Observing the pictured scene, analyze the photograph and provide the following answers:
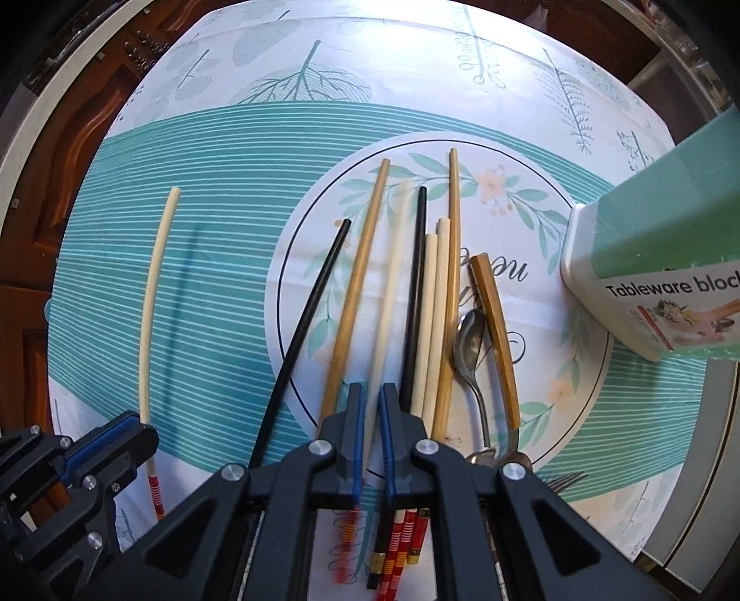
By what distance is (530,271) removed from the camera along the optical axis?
125 mm

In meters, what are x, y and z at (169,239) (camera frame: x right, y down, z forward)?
(-0.112, -0.044, 0.124)

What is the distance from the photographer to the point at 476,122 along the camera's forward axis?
13.0 centimetres

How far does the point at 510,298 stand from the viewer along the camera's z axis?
0.408ft

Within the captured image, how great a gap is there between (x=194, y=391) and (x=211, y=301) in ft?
0.156

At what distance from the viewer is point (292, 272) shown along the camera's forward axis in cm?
12.4

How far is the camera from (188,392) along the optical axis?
4.76 inches

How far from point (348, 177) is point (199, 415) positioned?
0.142 meters

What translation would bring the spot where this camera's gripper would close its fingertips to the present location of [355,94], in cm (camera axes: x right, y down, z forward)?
(-1.0, -17.0, 0.0)

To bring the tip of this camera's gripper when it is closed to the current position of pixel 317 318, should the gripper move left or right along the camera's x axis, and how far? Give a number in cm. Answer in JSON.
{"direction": "left", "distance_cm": 2.5}

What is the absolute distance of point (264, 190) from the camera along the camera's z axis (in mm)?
126

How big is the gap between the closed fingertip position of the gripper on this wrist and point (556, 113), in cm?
23.4

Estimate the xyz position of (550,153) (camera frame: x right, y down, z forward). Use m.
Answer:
(0.114, -0.105, 0.130)

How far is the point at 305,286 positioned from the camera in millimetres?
124

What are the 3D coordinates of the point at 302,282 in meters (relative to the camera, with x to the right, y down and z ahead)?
(-0.031, -0.016, 0.124)

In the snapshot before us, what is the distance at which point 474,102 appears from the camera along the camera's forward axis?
0.131 metres

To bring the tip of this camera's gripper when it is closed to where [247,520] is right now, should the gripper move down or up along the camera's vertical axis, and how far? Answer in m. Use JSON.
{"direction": "down", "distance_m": 0.020}

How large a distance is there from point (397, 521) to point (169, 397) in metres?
0.135

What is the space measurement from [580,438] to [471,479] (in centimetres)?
11.4

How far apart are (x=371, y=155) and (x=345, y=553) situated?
21.5 cm

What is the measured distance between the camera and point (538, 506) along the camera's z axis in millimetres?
54

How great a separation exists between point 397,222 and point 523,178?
81 millimetres
